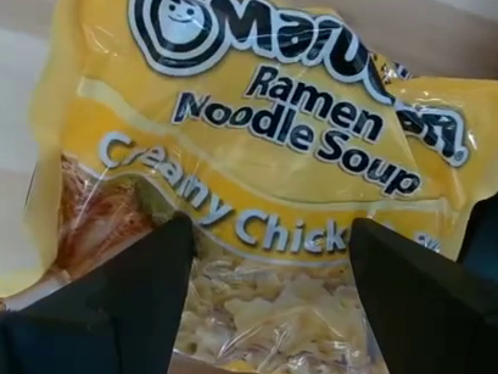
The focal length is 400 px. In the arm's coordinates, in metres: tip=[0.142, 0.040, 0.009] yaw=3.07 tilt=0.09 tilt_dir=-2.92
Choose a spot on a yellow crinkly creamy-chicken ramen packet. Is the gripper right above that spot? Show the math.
Yellow crinkly creamy-chicken ramen packet: pixel (267, 154)
Where the gripper would land: (276, 233)
Offset right in the picture ≈ -0.004 m
Offset up in the picture ≈ 0.024 m
Picture right, in the arm's axes = (cos(yaw), sin(yaw)) = (cos(3.07), sin(3.07)) = (-0.997, 0.072)
Picture up, in the arm's axes = (-sin(yaw), cos(yaw)) = (-0.072, -0.997)
Move = offset right * picture right + offset up * picture up = -0.004 * (-0.997, 0.072) + 0.024 * (-0.072, -0.997) = (0.002, -0.024) m
New position = tip + move = (0.142, 0.040) + (0.002, -0.024) = (0.144, 0.016) m
Length of the move = sqrt(0.002^2 + (-0.024)^2) = 0.024 m
Lined up (within 0.02 m)? 0.024 >= 0.02, so no
